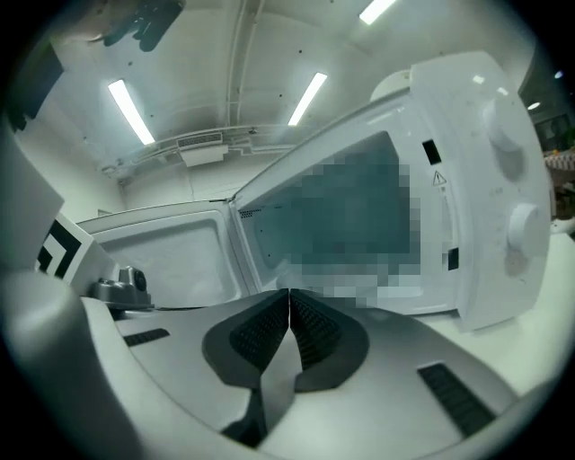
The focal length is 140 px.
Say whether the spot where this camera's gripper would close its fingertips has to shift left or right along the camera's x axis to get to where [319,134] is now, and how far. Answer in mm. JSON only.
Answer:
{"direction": "right", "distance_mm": 42}

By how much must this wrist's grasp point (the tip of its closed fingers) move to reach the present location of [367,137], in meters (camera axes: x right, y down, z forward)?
(0.086, -0.143, 0.006)

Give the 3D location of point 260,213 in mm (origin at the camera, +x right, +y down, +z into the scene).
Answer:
(-71, -31, 322)

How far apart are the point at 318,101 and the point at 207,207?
152.57 inches

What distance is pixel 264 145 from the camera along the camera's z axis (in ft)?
10.191

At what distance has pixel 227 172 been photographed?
307.4cm

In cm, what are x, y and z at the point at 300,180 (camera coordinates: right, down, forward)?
(1.6, -6.6, 19.0)

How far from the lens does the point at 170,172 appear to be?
2504mm

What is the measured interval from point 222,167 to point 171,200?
1.462 meters

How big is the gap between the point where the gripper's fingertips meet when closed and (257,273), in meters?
0.189

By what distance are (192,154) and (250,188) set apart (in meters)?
3.248

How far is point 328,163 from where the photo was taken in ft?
0.498

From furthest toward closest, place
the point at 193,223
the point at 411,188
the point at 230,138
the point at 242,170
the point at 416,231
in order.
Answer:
the point at 242,170 > the point at 230,138 > the point at 193,223 > the point at 416,231 > the point at 411,188

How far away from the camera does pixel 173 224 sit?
0.184 meters

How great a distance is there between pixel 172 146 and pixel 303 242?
3462 mm

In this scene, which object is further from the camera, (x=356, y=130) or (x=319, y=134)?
(x=319, y=134)

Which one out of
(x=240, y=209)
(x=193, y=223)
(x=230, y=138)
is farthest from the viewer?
(x=230, y=138)

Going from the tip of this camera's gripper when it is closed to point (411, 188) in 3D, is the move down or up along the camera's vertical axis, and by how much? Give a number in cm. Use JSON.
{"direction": "up", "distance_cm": 9.1}

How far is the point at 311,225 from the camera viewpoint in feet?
1.543

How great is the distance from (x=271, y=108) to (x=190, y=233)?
350.5 cm

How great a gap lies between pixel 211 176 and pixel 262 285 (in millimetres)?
3484

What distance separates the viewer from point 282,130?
2952 mm

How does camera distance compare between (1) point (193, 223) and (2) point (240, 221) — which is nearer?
(1) point (193, 223)

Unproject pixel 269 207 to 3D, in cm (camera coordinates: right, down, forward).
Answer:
(-5.1, -4.7, 34.8)

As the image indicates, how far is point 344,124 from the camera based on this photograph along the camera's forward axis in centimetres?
12.1

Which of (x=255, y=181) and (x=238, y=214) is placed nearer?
(x=255, y=181)

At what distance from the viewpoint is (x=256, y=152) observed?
10.172ft
